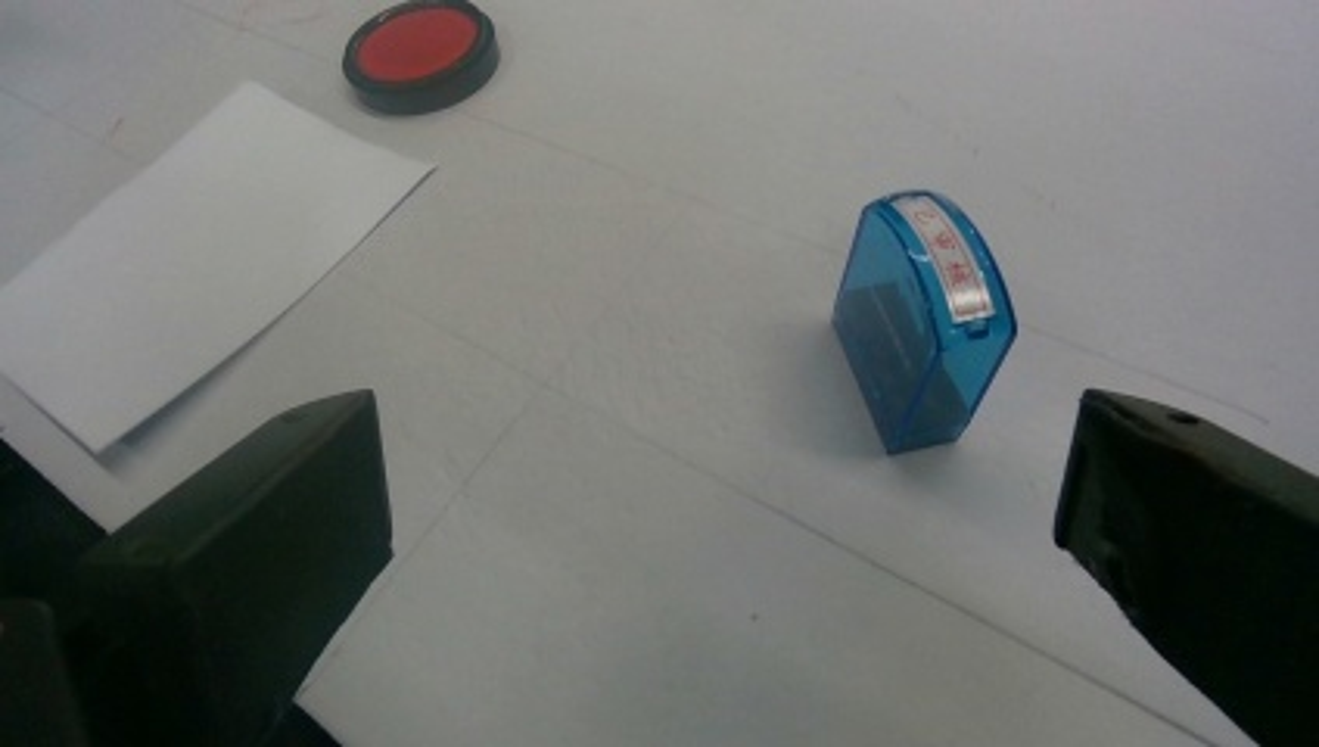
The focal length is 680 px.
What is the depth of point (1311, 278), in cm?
21.1
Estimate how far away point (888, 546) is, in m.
0.178
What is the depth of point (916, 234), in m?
0.158
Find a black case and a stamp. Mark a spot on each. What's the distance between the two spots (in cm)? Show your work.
Black case: pixel (421, 54), depth ≈ 29.6 cm
Stamp: pixel (925, 322), depth ≈ 15.2 cm
Offset in the image plane ≈ 20.8 cm
Depth offset = 29.6 - 15.2 = 14.4 cm
Straight-line distance = √(offset in the image plane² + depth offset²) = √(20.8² + 14.4²) = 25.3 cm
